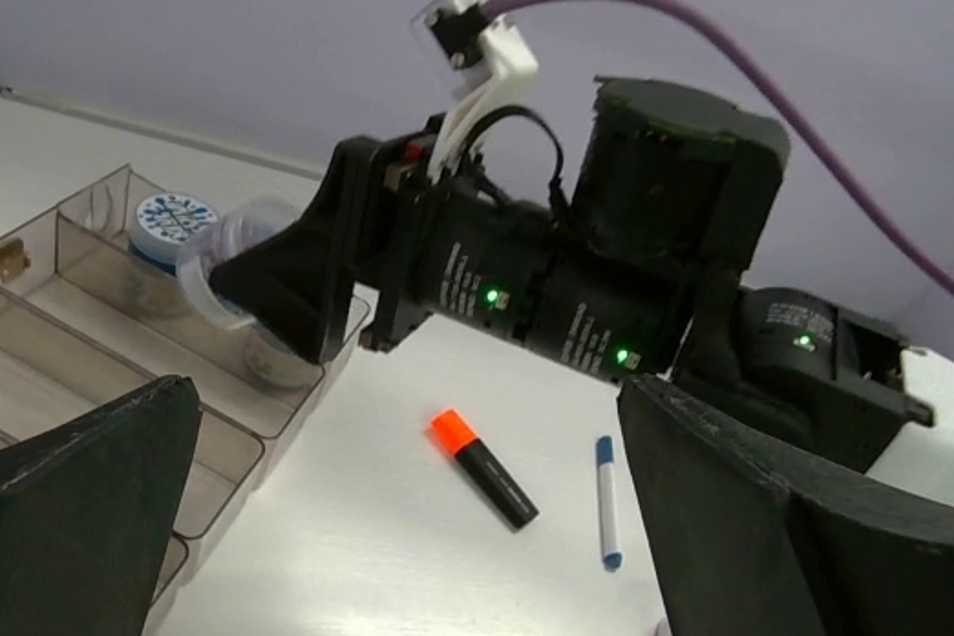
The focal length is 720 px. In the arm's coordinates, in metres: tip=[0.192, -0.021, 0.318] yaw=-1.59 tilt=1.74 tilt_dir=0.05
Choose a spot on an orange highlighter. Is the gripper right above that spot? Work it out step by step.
Orange highlighter: pixel (485, 470)
Where the gripper would land: below the image
Offset right in the image ≈ 0.154 m
Offset up in the image ≈ 0.226 m
Image right, in the arm's axes = (cos(yaw), sin(yaw)) = (cos(-1.59), sin(-1.59)) = (-0.019, -1.000)
Image up, in the arm's axes = (-sin(yaw), cos(yaw)) = (1.000, -0.019)
Move = offset right × image right + offset up × image up = 0.154 × (-0.019, -1.000) + 0.226 × (1.000, -0.019) = (0.223, -0.158) m
Target = tip + move = (0.192, -0.021) + (0.223, -0.158) = (0.415, -0.179) m
Length of the move = √(0.223² + (-0.158)²) = 0.273 m
Lined up (within 0.02 m)? 0.273 ≥ 0.02, so no
